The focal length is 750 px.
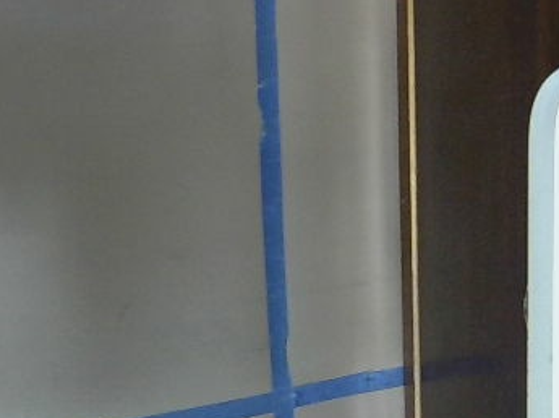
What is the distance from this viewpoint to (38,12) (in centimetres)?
30.3

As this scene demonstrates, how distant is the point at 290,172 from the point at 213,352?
0.089 m

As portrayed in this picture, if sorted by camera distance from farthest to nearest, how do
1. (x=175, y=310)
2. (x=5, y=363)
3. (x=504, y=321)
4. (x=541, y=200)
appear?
1. (x=175, y=310)
2. (x=5, y=363)
3. (x=504, y=321)
4. (x=541, y=200)

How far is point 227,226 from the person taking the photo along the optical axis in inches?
13.27

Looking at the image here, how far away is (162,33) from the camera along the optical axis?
1.048 feet

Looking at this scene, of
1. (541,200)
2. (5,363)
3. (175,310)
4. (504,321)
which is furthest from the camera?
(175,310)

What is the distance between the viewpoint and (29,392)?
31.7cm

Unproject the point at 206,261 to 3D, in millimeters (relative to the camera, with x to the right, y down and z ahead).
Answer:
(-33, 24, 336)

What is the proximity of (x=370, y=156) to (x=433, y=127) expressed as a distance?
0.037 meters

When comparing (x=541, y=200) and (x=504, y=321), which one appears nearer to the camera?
(x=541, y=200)

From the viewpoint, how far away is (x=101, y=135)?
1.035ft

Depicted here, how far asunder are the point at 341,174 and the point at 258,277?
6.2 centimetres

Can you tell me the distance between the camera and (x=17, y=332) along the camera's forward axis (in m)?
0.313

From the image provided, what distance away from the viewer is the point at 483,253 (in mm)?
301

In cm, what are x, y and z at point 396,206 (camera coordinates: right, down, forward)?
(5.6, -0.1, 36.3)

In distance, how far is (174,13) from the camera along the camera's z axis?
0.320 meters

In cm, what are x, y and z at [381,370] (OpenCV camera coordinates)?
(5.0, 7.9, 37.0)

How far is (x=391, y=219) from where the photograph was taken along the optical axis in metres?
0.363

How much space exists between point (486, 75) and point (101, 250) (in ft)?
0.568

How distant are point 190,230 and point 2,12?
11.7cm

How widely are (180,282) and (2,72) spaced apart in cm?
11.5

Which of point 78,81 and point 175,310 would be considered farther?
point 175,310

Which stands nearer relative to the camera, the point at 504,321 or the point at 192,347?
the point at 504,321
